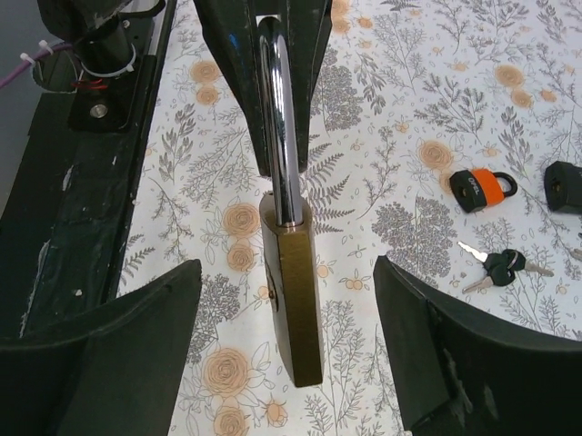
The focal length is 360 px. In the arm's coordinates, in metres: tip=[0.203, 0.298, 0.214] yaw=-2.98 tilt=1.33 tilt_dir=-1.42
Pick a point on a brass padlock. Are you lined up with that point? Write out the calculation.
Brass padlock: at (285, 213)
Where the gripper would land if lowered vertically: (288, 267)
Error right in the picture ≈ -0.003 m
Error up in the picture ≈ -0.004 m
Picture right, in the arm's axes = (cos(yaw), sin(yaw)) = (cos(-2.98), sin(-2.98)) = (-0.987, -0.161)
Picture up, in the arm's axes = (-sin(yaw), cos(yaw)) = (0.161, -0.987)
Move = error right × picture right + error up × picture up = -0.003 × (-0.987, -0.161) + (-0.004) × (0.161, -0.987) = (0.002, 0.004) m
Goal = tip + move = (0.203, 0.298) + (0.002, 0.004) = (0.205, 0.302) m
Distance to move = √(0.002² + 0.004²) = 0.004 m
Lined up (within 0.02 m)? 0.004 < 0.02, so yes
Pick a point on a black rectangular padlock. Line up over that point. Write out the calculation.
Black rectangular padlock: at (562, 177)
Where the gripper would land if lowered vertically: (288, 267)
Error right in the picture ≈ 0.305 m
Error up in the picture ≈ 0.167 m
Picture right, in the arm's axes = (cos(yaw), sin(yaw)) = (cos(-2.98), sin(-2.98)) = (-0.987, -0.161)
Picture up, in the arm's axes = (-sin(yaw), cos(yaw)) = (0.161, -0.987)
Move = error right × picture right + error up × picture up = 0.305 × (-0.987, -0.161) + 0.167 × (0.161, -0.987) = (-0.274, -0.214) m
Goal = tip + move = (0.203, 0.298) + (-0.274, -0.214) = (-0.071, 0.084) m
Distance to move = √((-0.274)² + (-0.214)²) = 0.348 m
Lined up already (within 0.02 m)? 0.348 ≥ 0.02, so no
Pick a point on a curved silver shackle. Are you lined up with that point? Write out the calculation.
Curved silver shackle: at (275, 77)
Where the gripper would land if lowered vertically: (288, 267)
Error right in the picture ≈ -0.007 m
Error up in the picture ≈ 0.037 m
Picture right, in the arm's axes = (cos(yaw), sin(yaw)) = (cos(-2.98), sin(-2.98)) = (-0.987, -0.161)
Picture up, in the arm's axes = (-sin(yaw), cos(yaw)) = (0.161, -0.987)
Move = error right × picture right + error up × picture up = -0.007 × (-0.987, -0.161) + 0.037 × (0.161, -0.987) = (0.013, -0.035) m
Goal = tip + move = (0.203, 0.298) + (0.013, -0.035) = (0.216, 0.263) m
Distance to move = √(0.013² + (-0.035)²) = 0.037 m
Lined up (within 0.02 m)? 0.037 ≥ 0.02, so no
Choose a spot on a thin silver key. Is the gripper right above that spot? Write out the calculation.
Thin silver key: at (484, 283)
Where the gripper would land if lowered vertically: (288, 267)
Error right in the picture ≈ 0.204 m
Error up in the picture ≈ 0.054 m (measured parallel to the ground, though from here the point appears below the landing spot)
Picture right, in the arm's axes = (cos(yaw), sin(yaw)) = (cos(-2.98), sin(-2.98)) = (-0.987, -0.161)
Picture up, in the arm's axes = (-sin(yaw), cos(yaw)) = (0.161, -0.987)
Move = error right × picture right + error up × picture up = 0.204 × (-0.987, -0.161) + 0.054 × (0.161, -0.987) = (-0.193, -0.086) m
Goal = tip + move = (0.203, 0.298) + (-0.193, -0.086) = (0.010, 0.212) m
Distance to move = √((-0.193)² + (-0.086)²) = 0.211 m
Lined up (within 0.02 m)? 0.211 ≥ 0.02, so no
